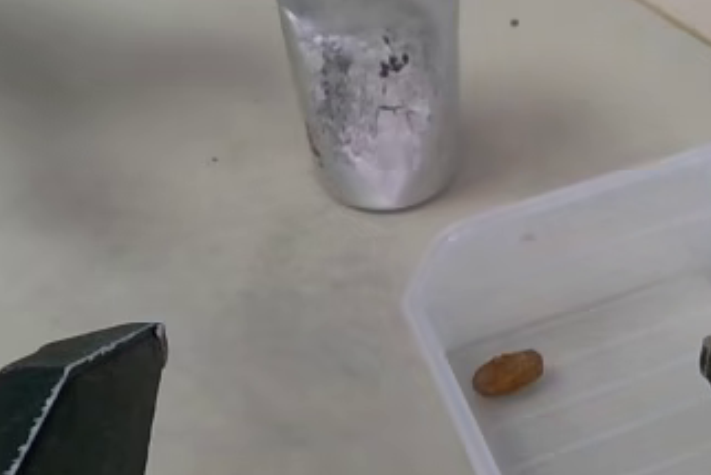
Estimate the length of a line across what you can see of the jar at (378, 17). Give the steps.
Physical size ≈ 4.9 cm
Edges: (284, 27), (458, 9)
Apparent size = √((458 - 284)² + (27 - 9)²) = 175 px
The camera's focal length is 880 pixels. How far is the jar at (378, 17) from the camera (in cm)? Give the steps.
Distance = focal length · physical size / apparent size = 880 · 4.9 / 175 = 24.6 cm
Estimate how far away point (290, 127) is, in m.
0.314
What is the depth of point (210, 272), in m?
0.271
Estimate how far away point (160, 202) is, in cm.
29.2
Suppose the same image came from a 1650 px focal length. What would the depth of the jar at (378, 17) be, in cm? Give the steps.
Distance = focal length · physical size / apparent size = 1650 · 4.9 / 175 = 46.2 cm
